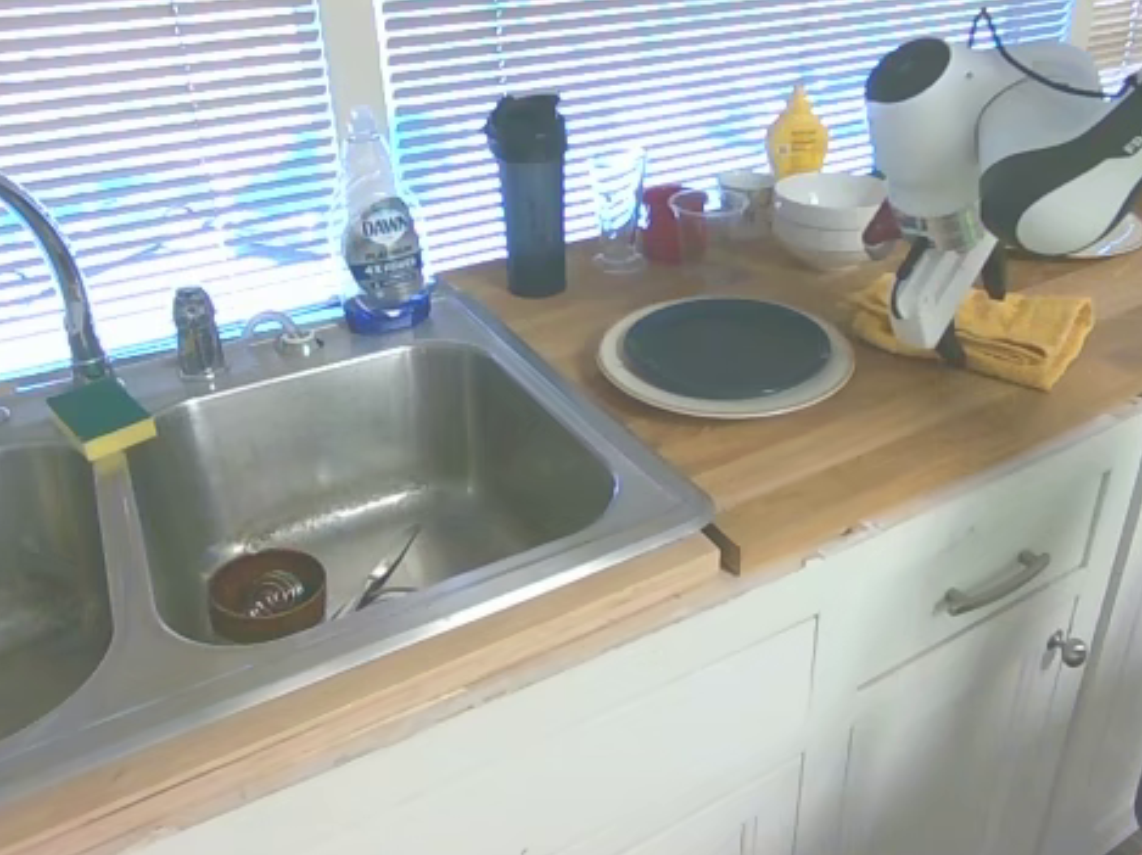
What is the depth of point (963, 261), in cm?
87.9
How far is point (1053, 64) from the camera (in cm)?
73.0
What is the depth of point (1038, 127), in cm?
69.8
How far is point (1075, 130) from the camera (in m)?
0.671
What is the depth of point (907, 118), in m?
0.746
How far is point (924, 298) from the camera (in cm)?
84.2
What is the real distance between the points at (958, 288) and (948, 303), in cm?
1.9
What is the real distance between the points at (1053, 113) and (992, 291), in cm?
32.4
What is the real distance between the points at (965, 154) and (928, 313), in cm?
15.1
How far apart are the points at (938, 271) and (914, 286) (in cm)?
2.7
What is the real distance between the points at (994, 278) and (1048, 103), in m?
0.298
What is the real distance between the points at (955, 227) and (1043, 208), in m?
0.140
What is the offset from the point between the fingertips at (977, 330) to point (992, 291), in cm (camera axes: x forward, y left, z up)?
0.2, -1.6, 4.0
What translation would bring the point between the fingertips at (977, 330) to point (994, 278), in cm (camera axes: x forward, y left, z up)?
-1.7, -1.0, 5.1
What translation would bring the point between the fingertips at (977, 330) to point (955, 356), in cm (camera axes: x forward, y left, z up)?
-3.6, 3.6, -2.6
